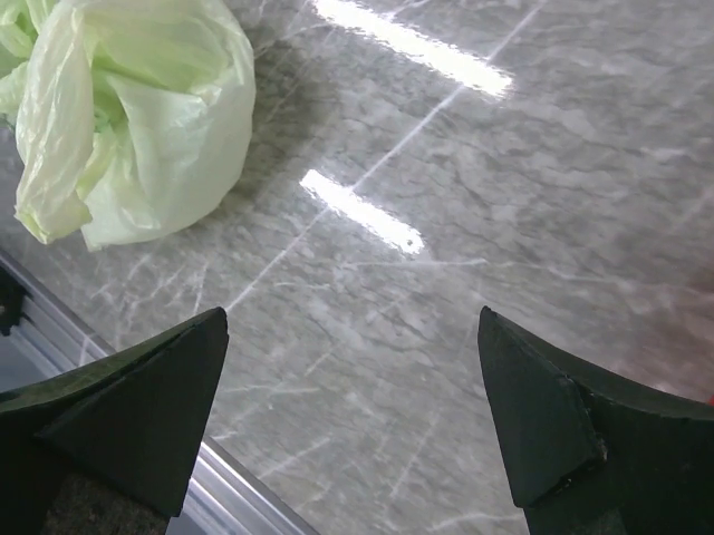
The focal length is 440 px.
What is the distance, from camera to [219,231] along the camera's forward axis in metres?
0.33

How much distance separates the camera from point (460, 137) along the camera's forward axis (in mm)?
243

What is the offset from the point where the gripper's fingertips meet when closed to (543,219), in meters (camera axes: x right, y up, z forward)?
(0.100, 0.043, 0.084)

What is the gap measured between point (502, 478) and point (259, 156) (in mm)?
265

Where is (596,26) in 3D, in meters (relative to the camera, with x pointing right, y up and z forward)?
(0.110, 0.114, 0.206)

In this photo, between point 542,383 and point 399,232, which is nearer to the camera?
point 542,383

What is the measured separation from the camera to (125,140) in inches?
11.07

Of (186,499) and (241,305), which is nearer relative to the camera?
(241,305)

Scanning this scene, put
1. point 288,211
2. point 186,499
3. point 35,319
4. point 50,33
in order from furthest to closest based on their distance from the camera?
1. point 35,319
2. point 186,499
3. point 288,211
4. point 50,33

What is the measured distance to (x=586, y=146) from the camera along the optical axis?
218 millimetres

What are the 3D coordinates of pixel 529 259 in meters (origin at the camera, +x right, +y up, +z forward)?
(0.090, 0.003, 0.240)

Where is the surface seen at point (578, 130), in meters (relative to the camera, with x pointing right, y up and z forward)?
(0.107, 0.067, 0.218)

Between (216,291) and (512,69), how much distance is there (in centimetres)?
25.8

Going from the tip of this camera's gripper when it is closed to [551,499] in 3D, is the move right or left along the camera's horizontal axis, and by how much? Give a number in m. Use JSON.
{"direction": "right", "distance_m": 0.044}

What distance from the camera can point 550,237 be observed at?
0.23 m

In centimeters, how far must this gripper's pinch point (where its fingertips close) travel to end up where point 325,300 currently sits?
15.6

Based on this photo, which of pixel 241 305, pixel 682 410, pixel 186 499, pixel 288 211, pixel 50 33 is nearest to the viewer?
pixel 682 410

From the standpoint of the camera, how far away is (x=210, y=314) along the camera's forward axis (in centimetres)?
13.7

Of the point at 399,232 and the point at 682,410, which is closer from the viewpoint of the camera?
the point at 682,410

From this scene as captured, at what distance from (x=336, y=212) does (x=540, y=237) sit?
4.93 inches

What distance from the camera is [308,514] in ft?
1.16

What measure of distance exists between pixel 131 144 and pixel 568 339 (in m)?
0.29

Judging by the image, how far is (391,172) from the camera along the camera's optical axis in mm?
264

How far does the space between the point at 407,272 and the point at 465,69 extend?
4.71 inches

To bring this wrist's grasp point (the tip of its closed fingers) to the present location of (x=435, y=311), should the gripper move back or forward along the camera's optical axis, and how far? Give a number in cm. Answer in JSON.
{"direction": "forward", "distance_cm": 12.1}

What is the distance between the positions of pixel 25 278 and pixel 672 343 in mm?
572

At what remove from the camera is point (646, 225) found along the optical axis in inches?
8.41
